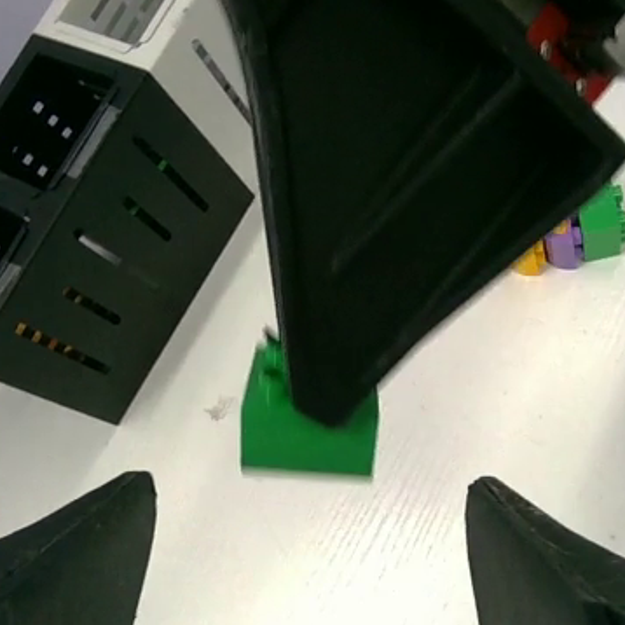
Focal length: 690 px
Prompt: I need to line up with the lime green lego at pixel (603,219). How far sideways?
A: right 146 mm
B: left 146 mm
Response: A: right 146 mm

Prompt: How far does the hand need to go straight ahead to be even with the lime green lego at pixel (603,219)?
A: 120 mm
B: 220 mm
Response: B: 220 mm

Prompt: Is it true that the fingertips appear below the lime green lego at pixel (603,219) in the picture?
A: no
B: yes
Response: B: yes

